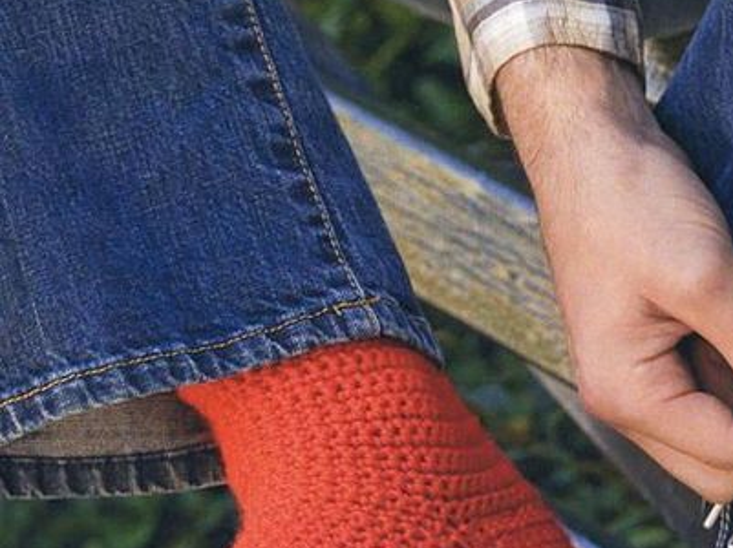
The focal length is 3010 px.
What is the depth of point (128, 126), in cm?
115.8
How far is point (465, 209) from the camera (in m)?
1.629
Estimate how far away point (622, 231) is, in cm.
112.9
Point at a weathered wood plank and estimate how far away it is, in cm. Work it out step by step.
Position in the image: (463, 240)
Endpoints: (339, 97), (569, 379)
Apparent span = √((569 − 339)² + (379 − 97)²) = 364 px
True span ≈ 19.7 cm
Depth = focal length × true span / apparent span = 3010 × 19.7 / 364 = 162.9 cm
